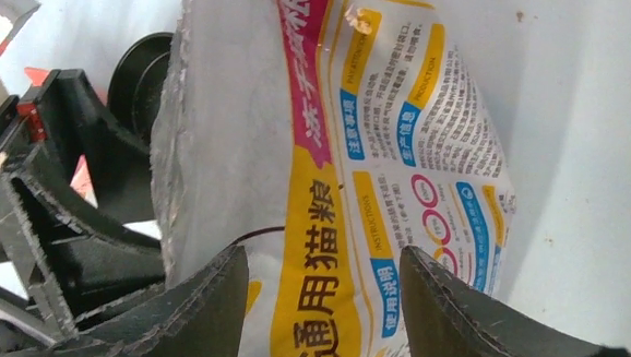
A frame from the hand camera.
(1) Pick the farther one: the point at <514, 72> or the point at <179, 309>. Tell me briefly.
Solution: The point at <514, 72> lies farther out.
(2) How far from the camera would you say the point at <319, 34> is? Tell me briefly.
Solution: Estimated at 20.5 cm.
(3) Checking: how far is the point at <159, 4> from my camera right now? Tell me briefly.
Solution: Around 53.2 cm.
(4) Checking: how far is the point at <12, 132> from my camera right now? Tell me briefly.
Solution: That's 21.4 cm.
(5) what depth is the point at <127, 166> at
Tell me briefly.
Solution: Close to 29.7 cm.
